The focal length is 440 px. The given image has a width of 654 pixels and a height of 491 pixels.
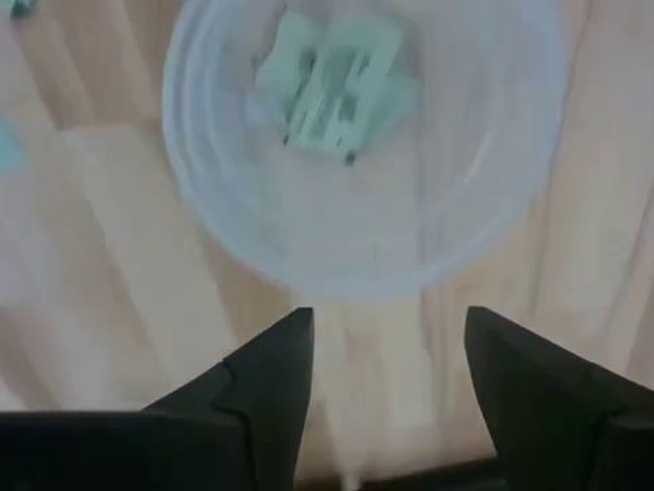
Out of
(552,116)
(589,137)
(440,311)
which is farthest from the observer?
(440,311)

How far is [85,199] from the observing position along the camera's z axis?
209 millimetres

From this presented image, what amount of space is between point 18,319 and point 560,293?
0.998ft

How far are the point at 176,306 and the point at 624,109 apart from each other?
0.821ft

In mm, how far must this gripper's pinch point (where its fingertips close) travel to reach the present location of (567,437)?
50

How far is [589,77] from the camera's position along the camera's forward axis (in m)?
0.201

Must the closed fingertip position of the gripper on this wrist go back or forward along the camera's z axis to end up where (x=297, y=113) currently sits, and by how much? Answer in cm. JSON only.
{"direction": "forward", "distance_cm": 9.0}

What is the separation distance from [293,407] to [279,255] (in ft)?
0.197

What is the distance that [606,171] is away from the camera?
225 millimetres

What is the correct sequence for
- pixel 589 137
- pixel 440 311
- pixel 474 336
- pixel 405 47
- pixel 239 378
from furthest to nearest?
pixel 440 311, pixel 589 137, pixel 405 47, pixel 474 336, pixel 239 378

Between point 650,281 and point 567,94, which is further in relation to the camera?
point 650,281

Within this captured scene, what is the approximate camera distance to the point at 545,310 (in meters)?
0.267

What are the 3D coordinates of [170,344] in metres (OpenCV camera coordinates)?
(-0.088, 0.056, 0.253)

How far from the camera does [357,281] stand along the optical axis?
14.2 centimetres

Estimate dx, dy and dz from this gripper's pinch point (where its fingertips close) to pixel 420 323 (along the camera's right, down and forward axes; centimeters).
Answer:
(4.0, 2.8, 15.6)

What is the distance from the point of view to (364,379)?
0.921ft

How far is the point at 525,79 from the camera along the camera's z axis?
116mm

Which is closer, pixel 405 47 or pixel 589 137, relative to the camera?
pixel 405 47

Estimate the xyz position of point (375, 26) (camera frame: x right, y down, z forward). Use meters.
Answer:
(0.020, -0.091, 0.184)

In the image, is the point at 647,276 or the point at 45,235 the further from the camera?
the point at 647,276

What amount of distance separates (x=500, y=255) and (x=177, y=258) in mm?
174

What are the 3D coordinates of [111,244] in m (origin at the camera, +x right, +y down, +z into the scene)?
(-0.105, 0.000, 0.221)

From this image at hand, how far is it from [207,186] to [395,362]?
0.634 ft

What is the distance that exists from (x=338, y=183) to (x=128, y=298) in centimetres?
12.5

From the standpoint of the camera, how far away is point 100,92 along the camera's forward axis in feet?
0.616

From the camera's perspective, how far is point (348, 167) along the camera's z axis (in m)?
0.212

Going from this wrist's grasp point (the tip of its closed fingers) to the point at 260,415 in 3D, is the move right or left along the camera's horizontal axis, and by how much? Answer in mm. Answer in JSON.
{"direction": "left", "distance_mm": 26}
